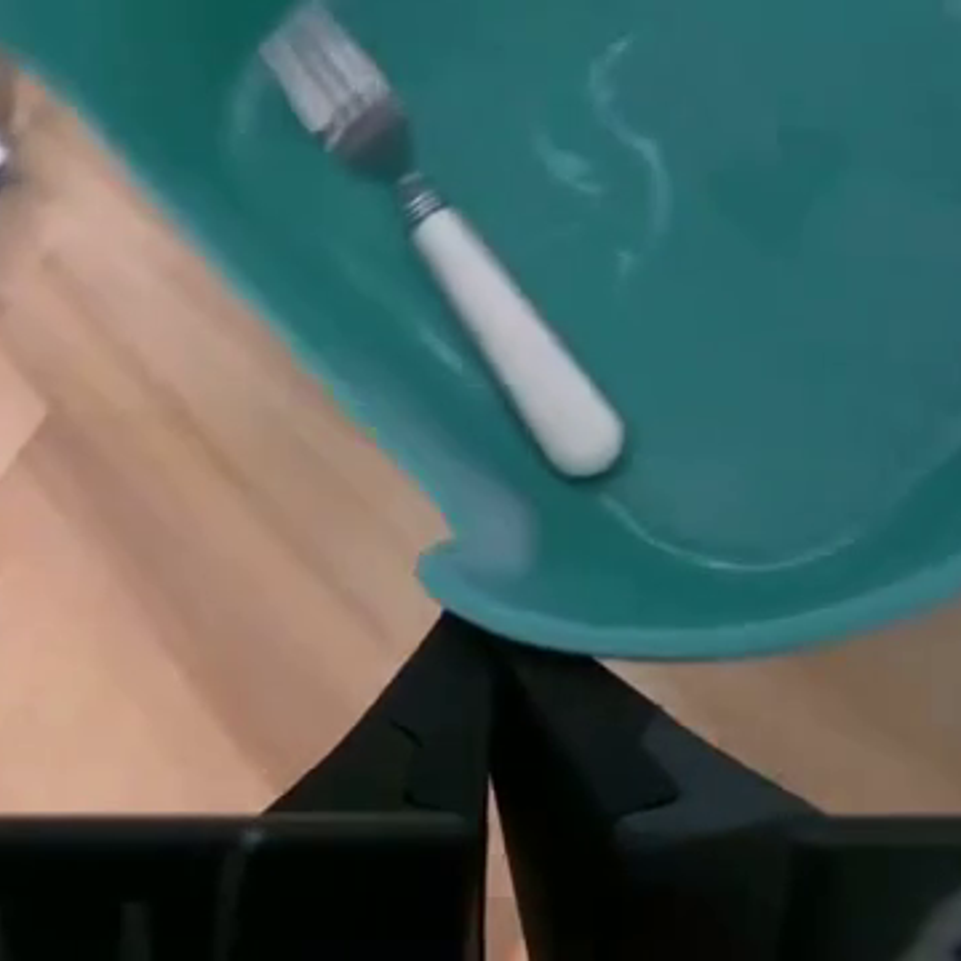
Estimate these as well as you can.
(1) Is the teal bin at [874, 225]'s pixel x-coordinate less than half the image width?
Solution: No
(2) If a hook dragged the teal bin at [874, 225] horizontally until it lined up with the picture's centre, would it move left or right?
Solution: Left
